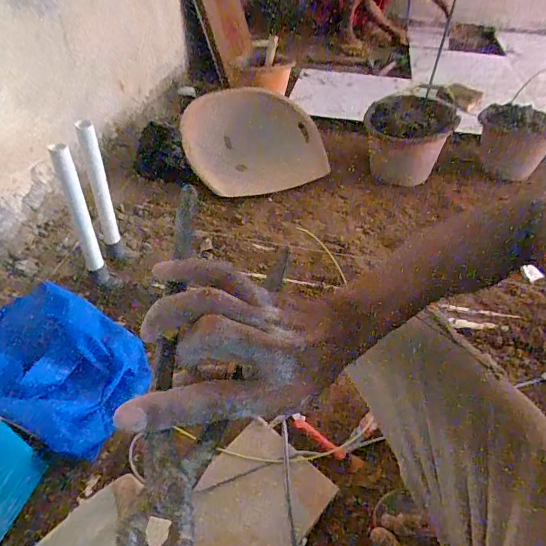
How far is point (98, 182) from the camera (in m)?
0.87
